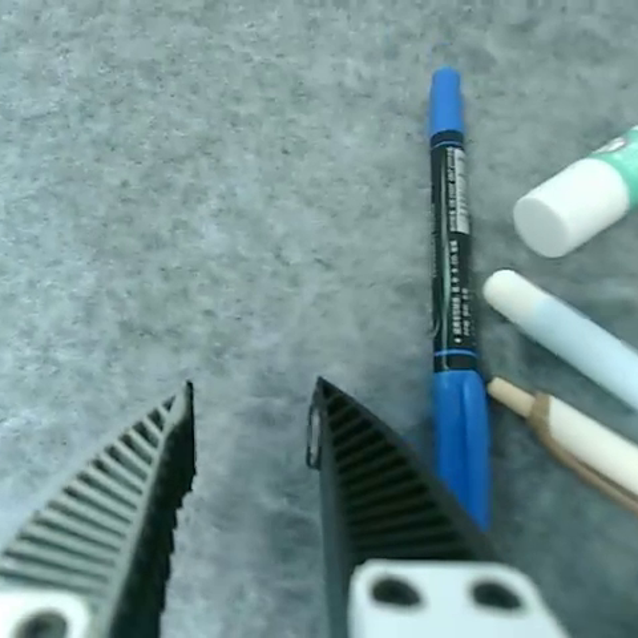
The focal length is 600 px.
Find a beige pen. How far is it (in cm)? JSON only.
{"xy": [606, 459], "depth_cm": 14.0}
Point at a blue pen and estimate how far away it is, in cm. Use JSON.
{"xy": [461, 422], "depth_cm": 14.4}
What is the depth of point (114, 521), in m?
0.09
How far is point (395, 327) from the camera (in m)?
0.16
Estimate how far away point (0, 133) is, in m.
0.20
